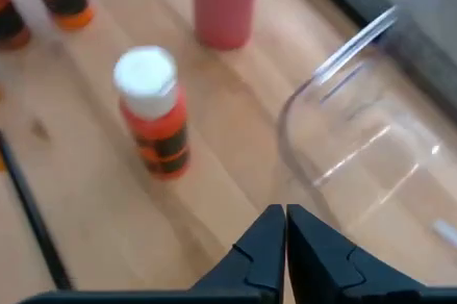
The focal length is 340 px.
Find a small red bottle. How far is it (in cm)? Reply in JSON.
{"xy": [153, 108], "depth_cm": 16.0}
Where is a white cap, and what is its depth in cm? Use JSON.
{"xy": [144, 72], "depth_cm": 15.3}
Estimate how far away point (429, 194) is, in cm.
26.0
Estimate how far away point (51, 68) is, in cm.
26.1
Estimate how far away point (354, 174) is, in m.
0.26
